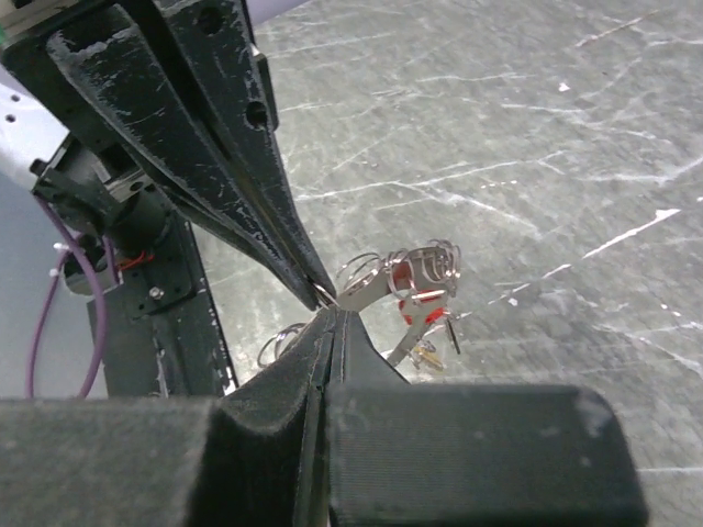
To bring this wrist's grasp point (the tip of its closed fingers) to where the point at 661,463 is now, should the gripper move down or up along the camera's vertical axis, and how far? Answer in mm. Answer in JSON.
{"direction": "down", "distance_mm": 130}

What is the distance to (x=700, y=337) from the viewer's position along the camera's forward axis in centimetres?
37.7

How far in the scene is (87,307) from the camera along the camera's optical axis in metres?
0.500

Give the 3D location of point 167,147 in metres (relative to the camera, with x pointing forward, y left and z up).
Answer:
(0.145, 0.056, 0.035)

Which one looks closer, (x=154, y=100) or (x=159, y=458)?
(x=159, y=458)

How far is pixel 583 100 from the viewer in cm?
50.0

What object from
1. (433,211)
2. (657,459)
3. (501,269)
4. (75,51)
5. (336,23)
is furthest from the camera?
(336,23)

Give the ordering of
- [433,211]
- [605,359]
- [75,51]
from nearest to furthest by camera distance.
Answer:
[75,51] < [605,359] < [433,211]

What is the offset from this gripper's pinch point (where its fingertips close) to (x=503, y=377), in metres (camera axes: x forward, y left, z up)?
(0.245, -0.130, -0.077)

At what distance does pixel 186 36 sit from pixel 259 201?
0.057 metres

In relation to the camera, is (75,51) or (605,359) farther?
(605,359)

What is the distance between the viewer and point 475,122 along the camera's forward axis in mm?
515

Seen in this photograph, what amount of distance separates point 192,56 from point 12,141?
1.071 ft

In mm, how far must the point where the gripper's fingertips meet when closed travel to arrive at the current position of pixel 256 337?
321

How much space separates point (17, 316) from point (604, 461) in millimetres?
617

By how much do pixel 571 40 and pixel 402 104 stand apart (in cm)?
20.9

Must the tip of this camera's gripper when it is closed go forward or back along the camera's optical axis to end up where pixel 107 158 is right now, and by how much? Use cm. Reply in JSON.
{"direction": "forward", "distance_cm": 3.6}

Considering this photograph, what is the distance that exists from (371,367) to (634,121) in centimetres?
50.4

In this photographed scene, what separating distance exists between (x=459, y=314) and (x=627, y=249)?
0.529ft

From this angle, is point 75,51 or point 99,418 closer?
point 99,418

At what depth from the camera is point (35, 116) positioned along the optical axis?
38.5 cm

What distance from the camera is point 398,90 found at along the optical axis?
55.8 centimetres

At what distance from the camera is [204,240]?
51.6 cm

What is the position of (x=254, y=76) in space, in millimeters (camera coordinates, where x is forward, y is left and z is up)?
(148, 30, 58)

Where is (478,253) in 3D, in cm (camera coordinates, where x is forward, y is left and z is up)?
(44.7, -12.0, 1.0)

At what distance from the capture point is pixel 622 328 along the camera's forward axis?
0.392 m

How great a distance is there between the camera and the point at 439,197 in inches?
18.97
